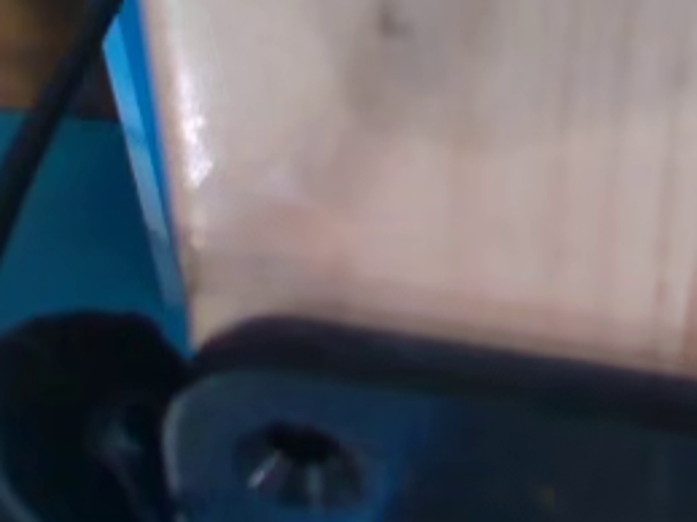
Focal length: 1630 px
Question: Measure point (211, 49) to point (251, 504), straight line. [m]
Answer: 0.044 m

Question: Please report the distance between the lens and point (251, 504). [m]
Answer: 0.142 m

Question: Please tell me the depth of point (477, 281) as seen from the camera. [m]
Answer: 0.124 m

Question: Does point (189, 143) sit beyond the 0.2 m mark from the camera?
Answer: No

